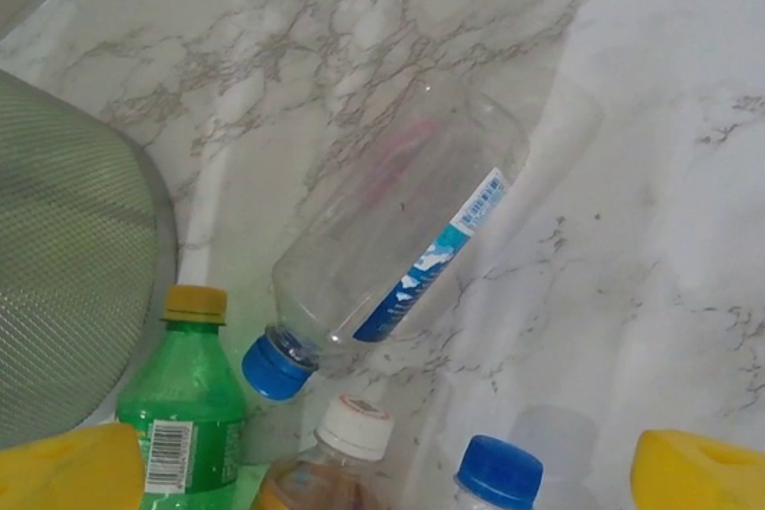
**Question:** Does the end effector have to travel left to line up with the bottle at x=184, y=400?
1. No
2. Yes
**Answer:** 2

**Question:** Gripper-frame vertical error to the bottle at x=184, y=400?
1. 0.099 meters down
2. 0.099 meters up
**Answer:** 1

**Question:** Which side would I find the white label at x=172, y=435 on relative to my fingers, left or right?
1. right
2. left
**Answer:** 2

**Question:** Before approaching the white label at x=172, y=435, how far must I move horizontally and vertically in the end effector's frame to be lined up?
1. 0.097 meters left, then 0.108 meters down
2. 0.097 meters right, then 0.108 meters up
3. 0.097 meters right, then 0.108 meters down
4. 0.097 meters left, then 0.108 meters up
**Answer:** 1

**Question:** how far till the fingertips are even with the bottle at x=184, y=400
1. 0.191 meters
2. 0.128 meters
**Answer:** 2

